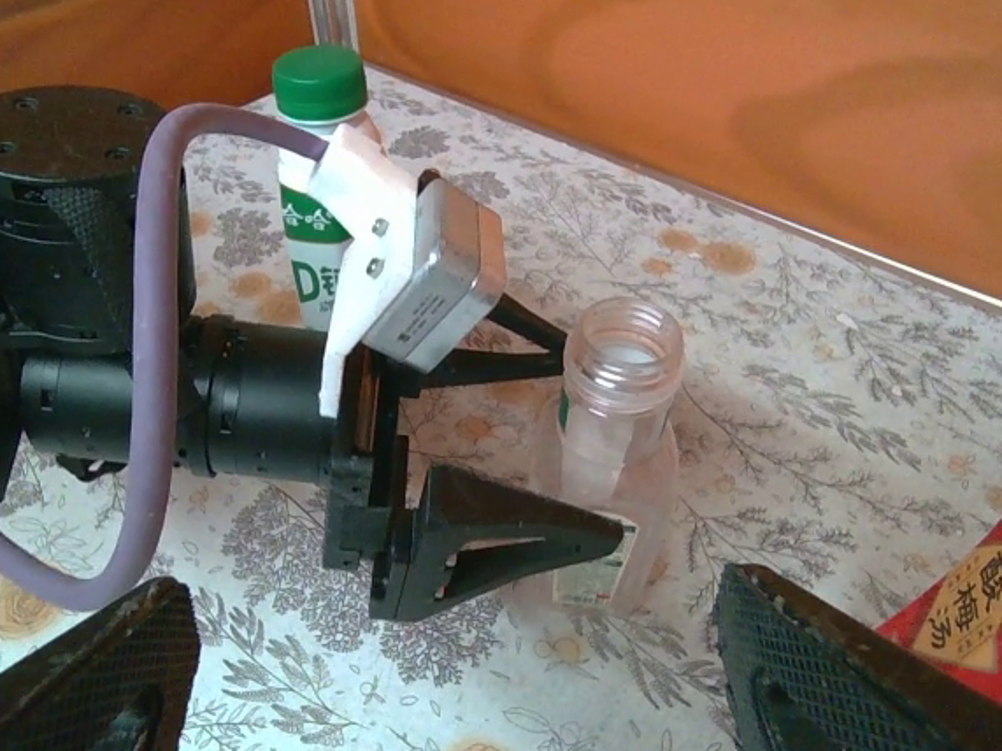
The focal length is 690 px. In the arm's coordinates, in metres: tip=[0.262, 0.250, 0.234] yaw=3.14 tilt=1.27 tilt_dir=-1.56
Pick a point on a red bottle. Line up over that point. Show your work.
Red bottle: pixel (953, 611)
Going straight down, the gripper lands: below the picture
Gap right in the picture ≈ 0.168 m
Gap up in the picture ≈ 0.063 m
Picture right, in the arm's axes = (cos(yaw), sin(yaw)) = (cos(3.14), sin(3.14)) = (-1.000, 0.002)
Picture up, in the arm's axes = (-sin(yaw), cos(yaw)) = (-0.002, -1.000)
Move = gap right × picture right + gap up × picture up = 0.168 × (-1.000, 0.002) + 0.063 × (-0.002, -1.000) = (-0.168, -0.063) m
Target = tip + move = (0.262, 0.250) + (-0.168, -0.063) = (0.094, 0.187) m
Length of the move = √((-0.168)² + (-0.063)²) = 0.179 m
Lined up before the move (within 0.02 m)? 0.179 ≥ 0.02, so no
